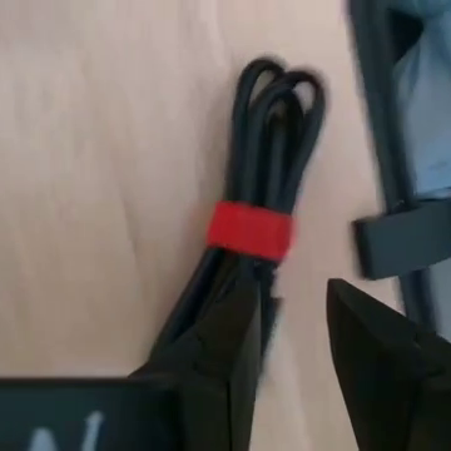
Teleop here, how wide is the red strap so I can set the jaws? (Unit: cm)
Around 1.5 centimetres
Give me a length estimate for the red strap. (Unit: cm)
Around 2.5 centimetres
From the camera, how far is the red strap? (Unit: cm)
Around 12.4 centimetres
